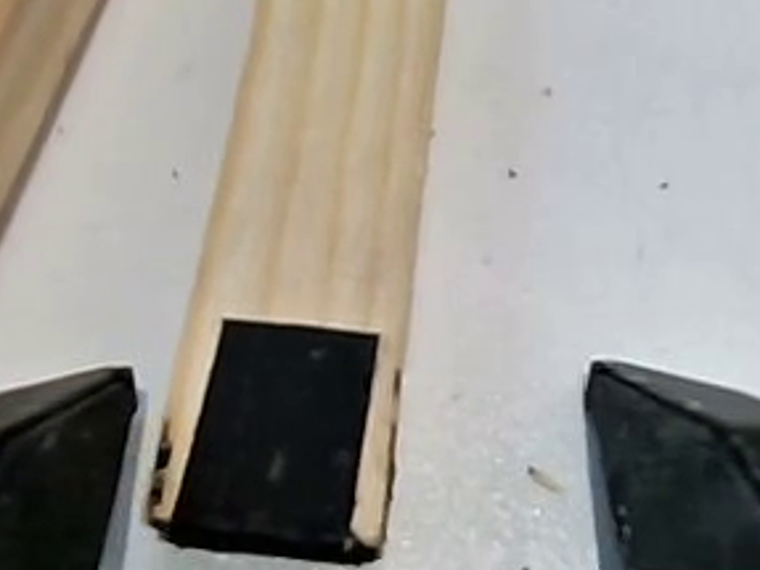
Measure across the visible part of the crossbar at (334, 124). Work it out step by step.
Actual size ≈ 2.6 cm
Opposite edges: (236, 110), (427, 139)
Size in pixels = √((427 − 236)² + (139 − 110)²) = 193 px
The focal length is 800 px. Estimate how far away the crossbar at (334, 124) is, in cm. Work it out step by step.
Depth = focal length × actual size / size in pixels = 800 × 2.6 / 193 = 10.8 cm
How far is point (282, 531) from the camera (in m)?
0.086
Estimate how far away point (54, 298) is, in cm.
11.4
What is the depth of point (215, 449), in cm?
9.0
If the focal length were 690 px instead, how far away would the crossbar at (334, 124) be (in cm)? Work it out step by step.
Depth = focal length × actual size / size in pixels = 690 × 2.6 / 193 = 9.3 cm
